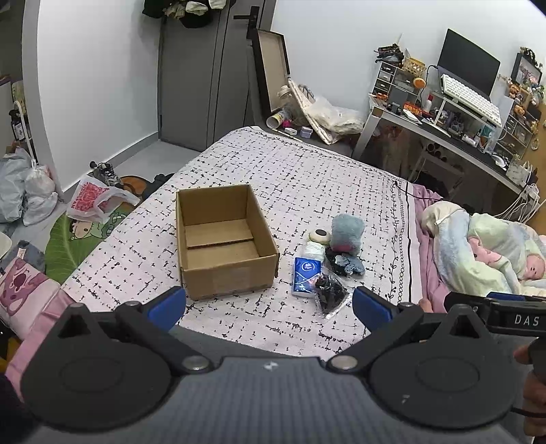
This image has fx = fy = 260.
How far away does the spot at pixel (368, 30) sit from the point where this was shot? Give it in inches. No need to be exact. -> 36 in
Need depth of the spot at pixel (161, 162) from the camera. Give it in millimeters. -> 1546 mm
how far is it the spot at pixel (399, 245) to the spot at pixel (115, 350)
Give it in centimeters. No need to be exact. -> 66 cm
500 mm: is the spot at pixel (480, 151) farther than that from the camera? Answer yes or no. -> Yes
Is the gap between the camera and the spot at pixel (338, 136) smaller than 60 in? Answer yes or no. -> Yes
